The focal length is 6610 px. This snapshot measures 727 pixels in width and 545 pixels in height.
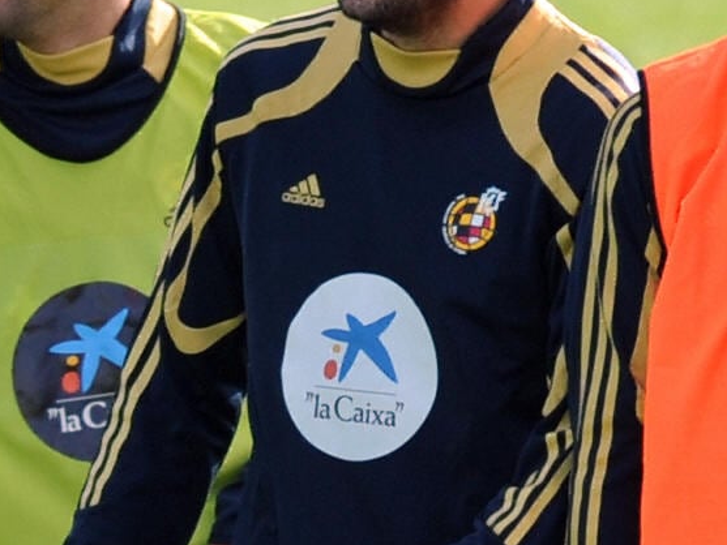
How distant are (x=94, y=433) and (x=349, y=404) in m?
2.10

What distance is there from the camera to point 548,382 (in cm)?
928

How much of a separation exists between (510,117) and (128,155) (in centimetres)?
225

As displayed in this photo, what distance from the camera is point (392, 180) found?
30.9 ft

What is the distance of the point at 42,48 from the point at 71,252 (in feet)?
1.29

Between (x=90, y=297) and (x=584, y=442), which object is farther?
(x=90, y=297)

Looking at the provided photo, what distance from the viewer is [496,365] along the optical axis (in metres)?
9.27

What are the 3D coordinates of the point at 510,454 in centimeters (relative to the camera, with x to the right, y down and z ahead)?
(21, 26, 928)

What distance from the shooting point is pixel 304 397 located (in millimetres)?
9428

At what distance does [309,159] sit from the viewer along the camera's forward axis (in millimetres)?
9587

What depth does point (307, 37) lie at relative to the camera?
9.84m

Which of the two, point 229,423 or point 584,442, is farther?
point 229,423

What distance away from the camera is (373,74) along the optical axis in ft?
31.6

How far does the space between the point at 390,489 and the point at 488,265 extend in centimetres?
35

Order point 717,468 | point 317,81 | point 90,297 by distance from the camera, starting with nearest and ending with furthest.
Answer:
point 717,468 → point 317,81 → point 90,297

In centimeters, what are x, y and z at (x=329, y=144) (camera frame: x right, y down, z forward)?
(-5, -19, 957)

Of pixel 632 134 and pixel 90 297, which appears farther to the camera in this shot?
pixel 90 297

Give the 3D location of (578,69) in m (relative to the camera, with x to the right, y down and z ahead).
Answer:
(0.31, -0.29, 9.48)

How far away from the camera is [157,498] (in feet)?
32.8

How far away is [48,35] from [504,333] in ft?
8.26

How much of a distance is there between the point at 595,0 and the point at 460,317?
1776 inches

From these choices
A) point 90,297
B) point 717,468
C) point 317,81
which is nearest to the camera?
point 717,468

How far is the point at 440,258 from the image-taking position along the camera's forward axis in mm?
9306
